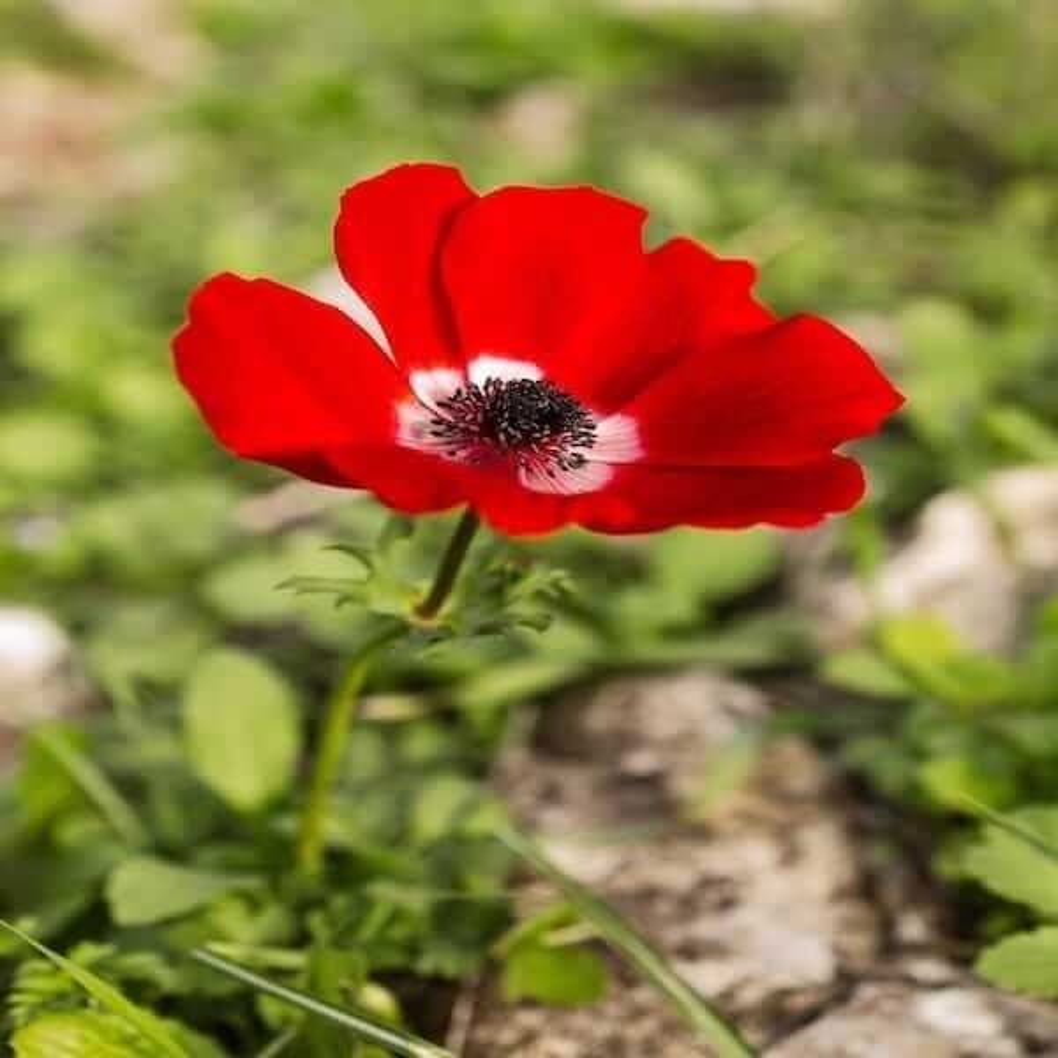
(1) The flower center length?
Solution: 1.4 cm
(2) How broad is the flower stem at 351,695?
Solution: 0.2 cm
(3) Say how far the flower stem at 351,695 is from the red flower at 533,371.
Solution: 3.2 cm
